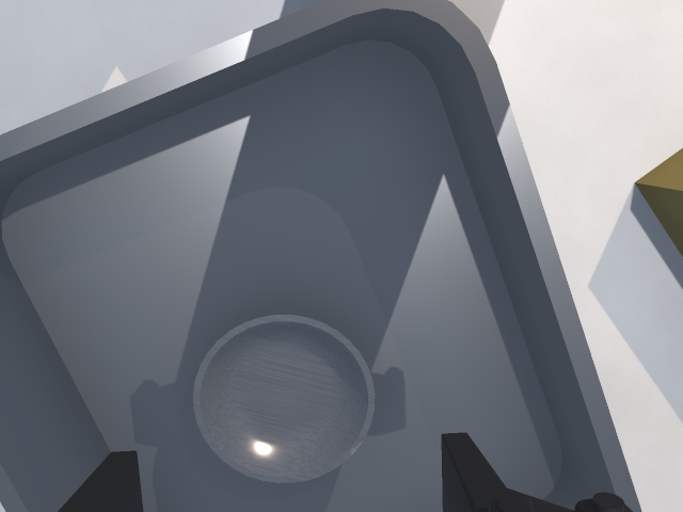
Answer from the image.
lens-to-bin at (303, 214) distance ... 0.264 m
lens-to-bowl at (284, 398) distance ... 0.277 m
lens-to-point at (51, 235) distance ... 0.263 m
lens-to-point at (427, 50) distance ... 0.227 m
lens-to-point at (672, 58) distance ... 0.258 m
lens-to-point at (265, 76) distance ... 0.246 m
